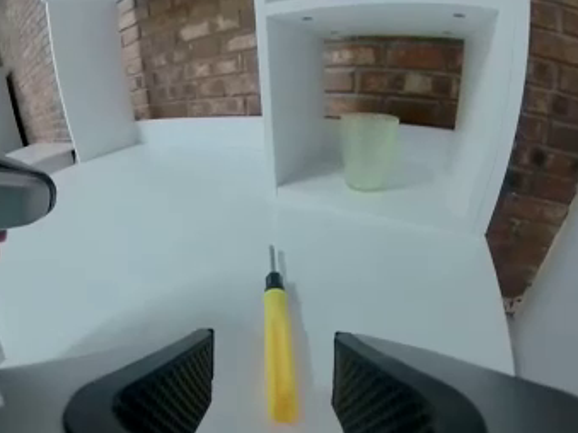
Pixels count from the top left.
How broad is the pale green cup? I need it in mm.

74 millimeters.

I'm wondering how far the screwdriver @ column 280, row 358 is from the pale green cup @ column 370, row 150. I need it in mm.

274 millimeters.

